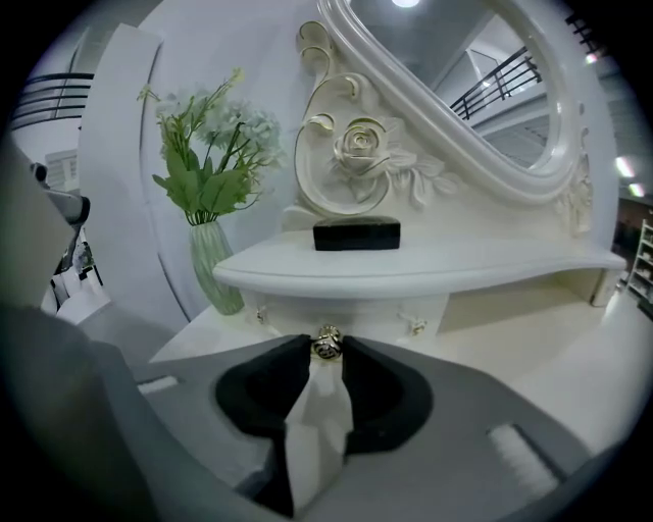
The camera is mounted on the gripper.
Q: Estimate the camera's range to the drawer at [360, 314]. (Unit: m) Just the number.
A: 0.102
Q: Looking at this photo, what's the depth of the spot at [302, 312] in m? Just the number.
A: 0.108
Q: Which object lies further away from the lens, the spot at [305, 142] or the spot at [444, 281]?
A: spot at [305, 142]
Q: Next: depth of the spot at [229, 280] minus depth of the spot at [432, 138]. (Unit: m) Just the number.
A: -0.031
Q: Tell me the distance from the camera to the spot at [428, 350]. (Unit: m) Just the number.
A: 0.120
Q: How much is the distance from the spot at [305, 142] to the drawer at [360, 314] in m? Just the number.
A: 0.206
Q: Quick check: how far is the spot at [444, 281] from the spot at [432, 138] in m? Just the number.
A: 0.183
